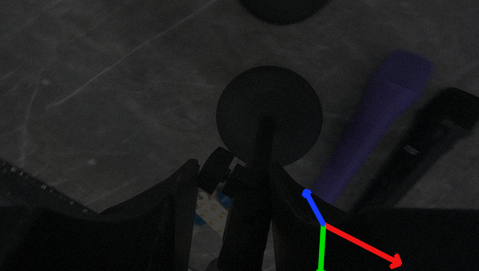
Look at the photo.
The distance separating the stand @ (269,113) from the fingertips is 12.5 centimetres.
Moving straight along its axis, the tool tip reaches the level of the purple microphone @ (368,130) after 8.4 centimetres.
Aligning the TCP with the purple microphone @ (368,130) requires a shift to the right.
